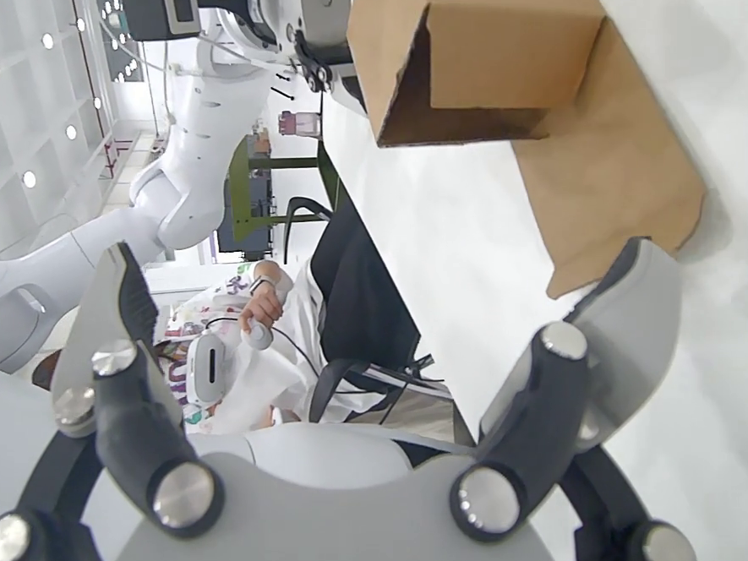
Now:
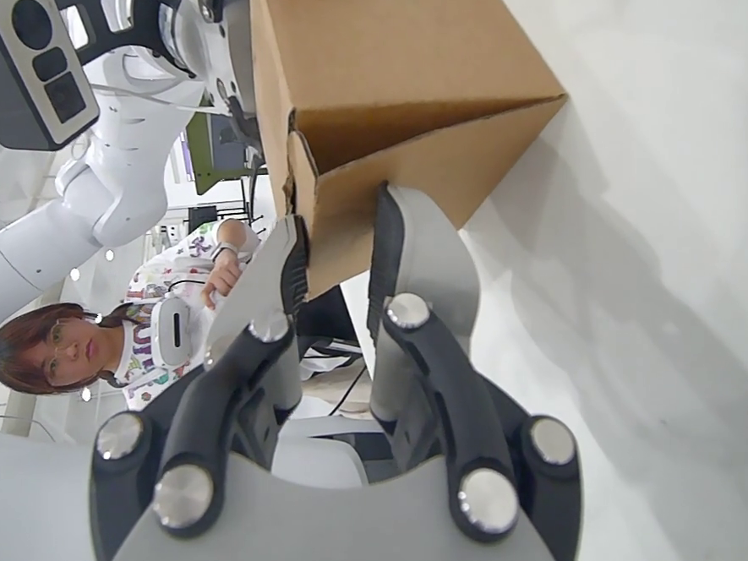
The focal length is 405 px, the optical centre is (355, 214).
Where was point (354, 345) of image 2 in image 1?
[393, 375]
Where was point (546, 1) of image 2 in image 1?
out of view
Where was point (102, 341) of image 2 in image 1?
hidden
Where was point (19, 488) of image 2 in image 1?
hidden
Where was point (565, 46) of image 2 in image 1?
out of view
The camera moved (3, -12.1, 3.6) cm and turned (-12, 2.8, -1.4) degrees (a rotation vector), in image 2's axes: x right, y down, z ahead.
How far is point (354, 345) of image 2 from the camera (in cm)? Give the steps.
Match in image 1: (393, 375)
Lens distortion: small
With the camera's turn undone = (393, 375) rotated by (12, -2.8, 1.4) degrees = (369, 283)
Shift in y = 283 - 345 = -62 px
Pixels from centre = 283 - 214 = 69 px
Depth = (focal length * move down - pixels from centre * move ahead) / shift = (405 * (-12.1) - 69 * 3.6) / (-62) = (-4900.5 - 248.4) / (-62) = -5148.9 / (-62) = 83.0 cm
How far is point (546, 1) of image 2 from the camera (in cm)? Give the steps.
Match in image 1: out of view, so can't triangulate
Depth: about 11.6 cm
